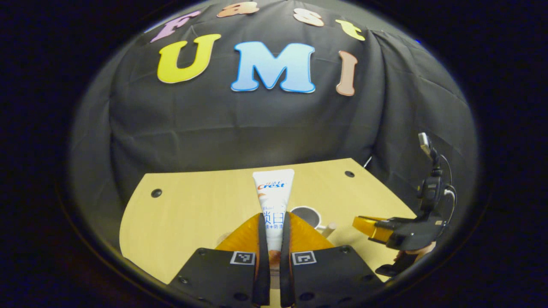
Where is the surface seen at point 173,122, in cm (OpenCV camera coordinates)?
(-48.2, -18.4, 51.0)

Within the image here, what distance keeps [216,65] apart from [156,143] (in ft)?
1.74

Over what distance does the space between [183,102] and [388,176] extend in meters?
1.35

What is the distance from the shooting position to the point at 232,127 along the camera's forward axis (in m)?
0.61

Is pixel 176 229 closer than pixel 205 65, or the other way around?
pixel 176 229

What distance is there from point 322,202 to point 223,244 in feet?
1.49

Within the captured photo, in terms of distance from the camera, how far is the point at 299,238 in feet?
0.29

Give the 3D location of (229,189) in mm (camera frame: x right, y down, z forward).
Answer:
(-167, 143, 483)

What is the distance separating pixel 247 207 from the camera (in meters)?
0.41

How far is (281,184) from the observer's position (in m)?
0.15

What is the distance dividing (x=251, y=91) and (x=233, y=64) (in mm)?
186

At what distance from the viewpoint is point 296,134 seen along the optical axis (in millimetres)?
700

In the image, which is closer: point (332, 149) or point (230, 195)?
point (230, 195)

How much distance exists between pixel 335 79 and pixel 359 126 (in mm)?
389

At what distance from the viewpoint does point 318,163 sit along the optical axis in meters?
0.72

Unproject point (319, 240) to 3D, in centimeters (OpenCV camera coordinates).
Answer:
(3.5, 7.3, 8.2)

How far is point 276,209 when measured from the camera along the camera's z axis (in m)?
0.13

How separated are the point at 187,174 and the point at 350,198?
28.02 inches

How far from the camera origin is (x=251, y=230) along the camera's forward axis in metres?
0.10

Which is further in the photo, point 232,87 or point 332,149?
point 332,149

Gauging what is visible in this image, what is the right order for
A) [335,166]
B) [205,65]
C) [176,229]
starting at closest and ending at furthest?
1. [176,229]
2. [205,65]
3. [335,166]

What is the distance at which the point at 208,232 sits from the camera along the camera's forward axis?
0.30 metres

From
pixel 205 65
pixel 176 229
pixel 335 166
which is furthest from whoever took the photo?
pixel 335 166
